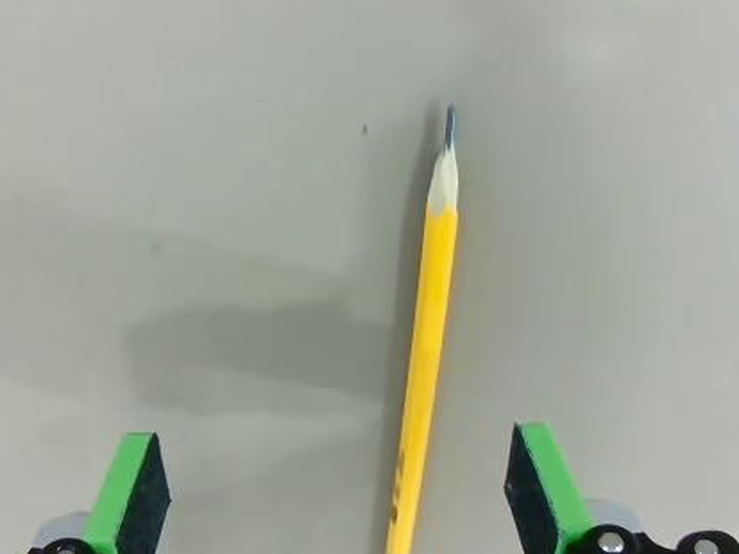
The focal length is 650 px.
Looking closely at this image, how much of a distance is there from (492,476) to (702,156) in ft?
0.368

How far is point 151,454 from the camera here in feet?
0.420

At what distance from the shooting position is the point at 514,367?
17.7 cm

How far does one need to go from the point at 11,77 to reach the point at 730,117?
0.183 metres

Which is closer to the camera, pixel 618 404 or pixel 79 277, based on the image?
pixel 79 277

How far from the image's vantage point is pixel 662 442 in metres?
0.192

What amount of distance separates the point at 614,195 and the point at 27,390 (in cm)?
17.6

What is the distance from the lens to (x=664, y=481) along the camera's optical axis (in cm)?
20.0

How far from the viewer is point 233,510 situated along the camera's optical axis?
0.198 m

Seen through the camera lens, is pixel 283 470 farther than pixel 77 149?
Yes

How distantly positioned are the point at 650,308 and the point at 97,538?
0.148 metres

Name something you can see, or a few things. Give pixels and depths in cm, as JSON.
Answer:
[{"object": "orange-yellow pencil", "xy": [421, 352], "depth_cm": 16.8}]

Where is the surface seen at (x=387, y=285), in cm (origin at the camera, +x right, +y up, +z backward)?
(0.5, -0.2, -16.5)

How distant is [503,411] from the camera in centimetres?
18.3

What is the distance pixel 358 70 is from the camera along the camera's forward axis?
14.2 centimetres

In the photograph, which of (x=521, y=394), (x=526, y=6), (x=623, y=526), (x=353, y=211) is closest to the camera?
(x=623, y=526)

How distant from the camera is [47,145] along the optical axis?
0.146 metres

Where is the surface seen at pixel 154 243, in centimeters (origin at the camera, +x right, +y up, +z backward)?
(-5.4, 0.8, -15.9)
